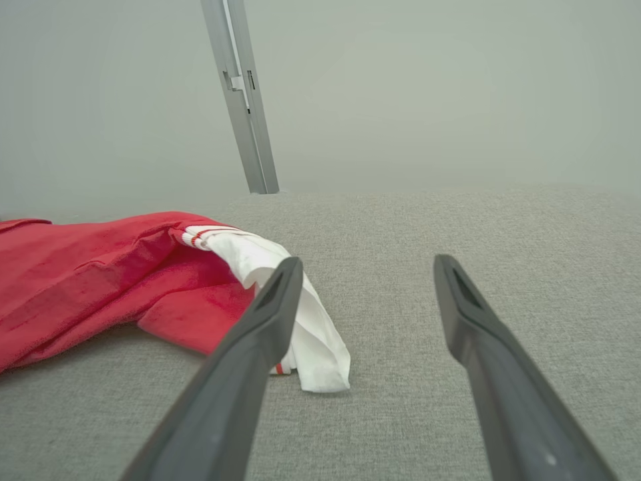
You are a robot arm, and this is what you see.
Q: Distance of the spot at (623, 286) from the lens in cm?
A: 24.2 cm
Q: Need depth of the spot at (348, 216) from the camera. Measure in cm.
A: 38.4 cm
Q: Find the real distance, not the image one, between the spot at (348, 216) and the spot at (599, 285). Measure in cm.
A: 24.8 cm
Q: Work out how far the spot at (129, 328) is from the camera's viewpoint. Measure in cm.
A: 26.5 cm
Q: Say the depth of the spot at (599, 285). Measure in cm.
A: 24.6 cm
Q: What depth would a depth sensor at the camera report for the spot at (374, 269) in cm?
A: 29.2 cm
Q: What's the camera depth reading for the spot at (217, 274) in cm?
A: 24.5 cm
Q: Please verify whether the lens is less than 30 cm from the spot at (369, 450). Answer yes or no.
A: yes
